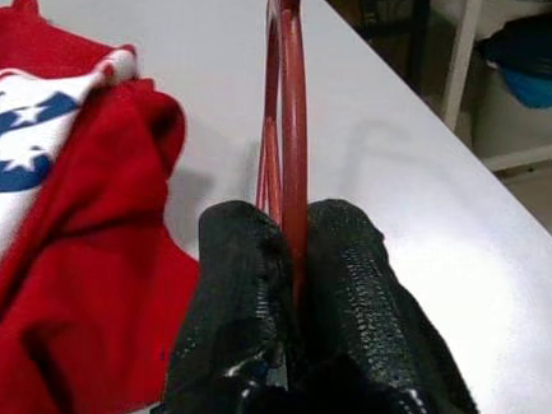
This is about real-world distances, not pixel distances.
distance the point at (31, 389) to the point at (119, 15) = 41.7cm
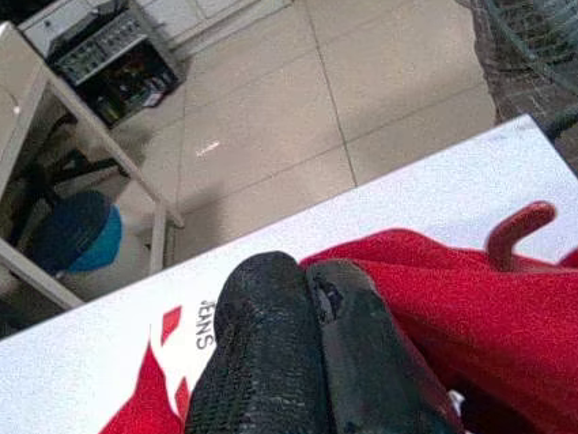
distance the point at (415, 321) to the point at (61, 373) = 37.0cm
